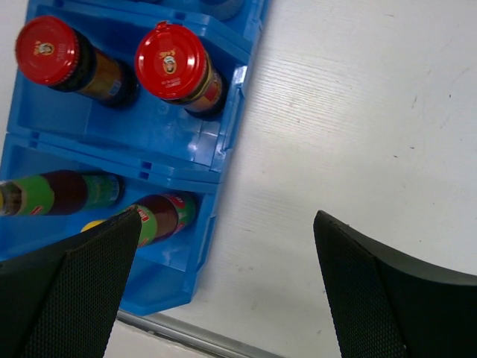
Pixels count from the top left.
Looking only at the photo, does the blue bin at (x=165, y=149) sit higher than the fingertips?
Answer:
Yes.
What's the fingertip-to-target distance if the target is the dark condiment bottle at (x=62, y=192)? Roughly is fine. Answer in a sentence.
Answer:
I estimate 24 cm.
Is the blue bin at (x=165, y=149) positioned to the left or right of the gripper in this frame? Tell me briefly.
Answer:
Going by the photo, left.
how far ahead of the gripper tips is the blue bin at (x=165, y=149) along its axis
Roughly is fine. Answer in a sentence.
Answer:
I'd say 21 cm.
